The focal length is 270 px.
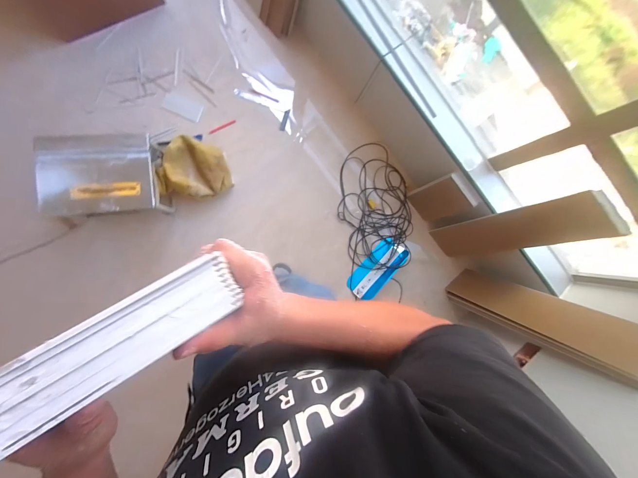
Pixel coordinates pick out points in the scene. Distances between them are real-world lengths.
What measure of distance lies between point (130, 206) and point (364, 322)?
45.14 inches

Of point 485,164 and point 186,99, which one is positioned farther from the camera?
point 186,99

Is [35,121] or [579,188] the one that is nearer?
[579,188]

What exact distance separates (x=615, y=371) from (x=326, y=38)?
6.155ft

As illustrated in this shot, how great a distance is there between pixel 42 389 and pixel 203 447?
0.568 feet

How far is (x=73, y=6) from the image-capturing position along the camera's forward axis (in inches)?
50.55

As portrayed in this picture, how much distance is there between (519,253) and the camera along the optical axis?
52.27 inches

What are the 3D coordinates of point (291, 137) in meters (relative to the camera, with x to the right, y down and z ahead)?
(-0.158, -0.574, 1.550)

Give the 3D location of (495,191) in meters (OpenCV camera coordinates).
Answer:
(0.801, -0.217, 1.240)

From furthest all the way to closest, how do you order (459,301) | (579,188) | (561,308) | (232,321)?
(459,301) > (561,308) > (579,188) > (232,321)

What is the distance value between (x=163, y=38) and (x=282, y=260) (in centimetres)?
128.2

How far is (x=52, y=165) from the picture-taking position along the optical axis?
106.2 cm

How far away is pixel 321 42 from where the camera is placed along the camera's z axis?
1481mm

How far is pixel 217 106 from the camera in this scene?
4.780 feet

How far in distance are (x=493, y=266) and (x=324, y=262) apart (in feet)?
2.913

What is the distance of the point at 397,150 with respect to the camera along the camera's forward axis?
151.3 centimetres

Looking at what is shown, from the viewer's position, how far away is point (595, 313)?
978mm

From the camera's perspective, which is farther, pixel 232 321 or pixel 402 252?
pixel 402 252

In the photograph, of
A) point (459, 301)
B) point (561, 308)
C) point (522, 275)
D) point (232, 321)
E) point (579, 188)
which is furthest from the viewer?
point (459, 301)

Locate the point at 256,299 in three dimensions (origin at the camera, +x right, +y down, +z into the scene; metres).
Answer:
(-0.057, 0.055, 0.251)

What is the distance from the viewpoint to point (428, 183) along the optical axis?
4.686 feet

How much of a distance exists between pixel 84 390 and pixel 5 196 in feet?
6.397

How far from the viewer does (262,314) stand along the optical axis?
25.7 cm
